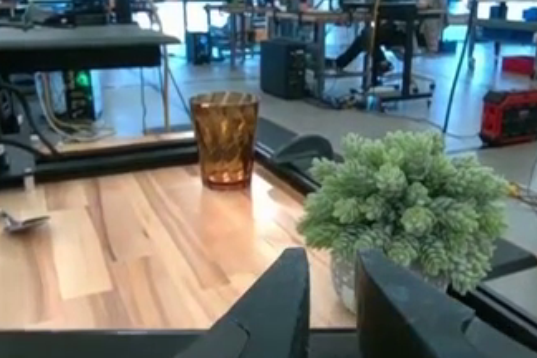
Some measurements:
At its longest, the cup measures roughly 13 centimetres.
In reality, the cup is 7 centimetres wide.
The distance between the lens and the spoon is 60 centimetres.
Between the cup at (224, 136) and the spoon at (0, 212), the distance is 27 centimetres.
